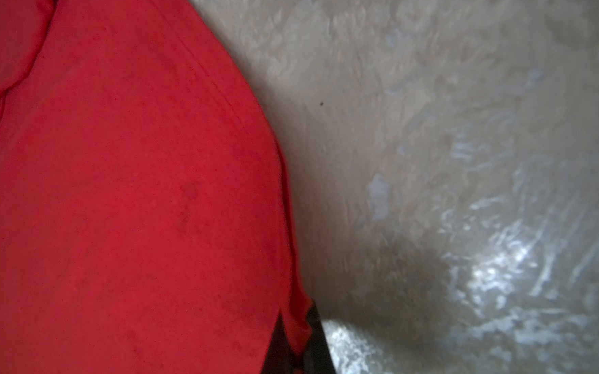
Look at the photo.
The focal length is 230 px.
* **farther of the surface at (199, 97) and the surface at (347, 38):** the surface at (199, 97)
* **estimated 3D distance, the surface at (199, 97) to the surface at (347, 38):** 7.1 centimetres
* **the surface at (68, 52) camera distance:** 14.5 centimetres
